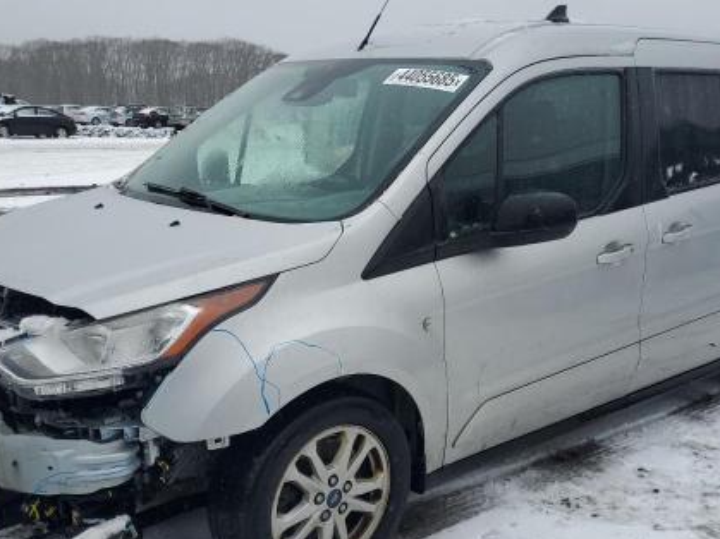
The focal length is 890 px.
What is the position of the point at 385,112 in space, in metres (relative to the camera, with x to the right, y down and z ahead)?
(0.10, -0.63, 3.59)

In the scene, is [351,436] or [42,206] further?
[42,206]

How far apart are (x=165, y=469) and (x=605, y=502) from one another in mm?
2021

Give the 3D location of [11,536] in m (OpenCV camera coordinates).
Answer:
(-1.38, 1.06, 3.51)

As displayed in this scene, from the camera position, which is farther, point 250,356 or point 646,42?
point 646,42

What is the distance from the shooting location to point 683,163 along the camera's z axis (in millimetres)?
4241

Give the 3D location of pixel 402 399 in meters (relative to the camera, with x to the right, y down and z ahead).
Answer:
(0.16, 0.48, 3.27)

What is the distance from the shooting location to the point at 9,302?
3042 mm

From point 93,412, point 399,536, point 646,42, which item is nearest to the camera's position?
point 93,412

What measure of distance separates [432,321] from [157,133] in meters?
40.6

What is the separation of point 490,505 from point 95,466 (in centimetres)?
182

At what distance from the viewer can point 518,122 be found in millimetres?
3513

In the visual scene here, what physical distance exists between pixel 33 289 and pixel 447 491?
2.02 meters

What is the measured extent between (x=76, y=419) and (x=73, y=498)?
270 millimetres

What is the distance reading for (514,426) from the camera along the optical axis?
364 cm

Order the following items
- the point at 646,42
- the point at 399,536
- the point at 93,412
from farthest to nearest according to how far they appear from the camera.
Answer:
the point at 646,42 > the point at 399,536 > the point at 93,412

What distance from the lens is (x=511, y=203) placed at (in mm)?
3231

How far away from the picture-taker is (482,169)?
133 inches

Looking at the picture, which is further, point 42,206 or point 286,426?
point 42,206

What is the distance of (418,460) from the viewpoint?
3359mm

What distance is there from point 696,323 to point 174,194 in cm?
260

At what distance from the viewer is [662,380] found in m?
4.33

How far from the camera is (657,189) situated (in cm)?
406
